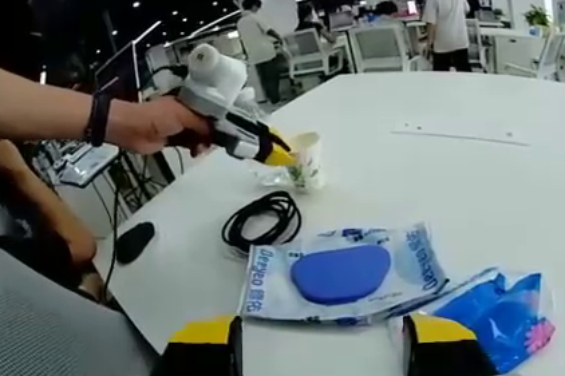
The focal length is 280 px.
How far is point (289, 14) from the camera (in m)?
4.58
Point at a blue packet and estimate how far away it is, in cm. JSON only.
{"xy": [504, 316], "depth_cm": 18.5}
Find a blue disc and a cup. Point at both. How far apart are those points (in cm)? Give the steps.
Blue disc: pixel (343, 276), depth: about 28.6 cm
Cup: pixel (307, 170), depth: about 42.5 cm
Gap across the image: about 13.0 cm
Depth gap = 42.5 - 28.6 = 13.9 cm
Distance = sqrt(gap across the image^2 + depth gap^2) = sqrt(13.0^2 + 13.9^2) = 19.0 cm
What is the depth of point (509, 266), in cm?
24.4
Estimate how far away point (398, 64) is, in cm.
215.0
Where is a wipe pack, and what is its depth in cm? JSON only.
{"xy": [414, 283], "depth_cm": 25.7}
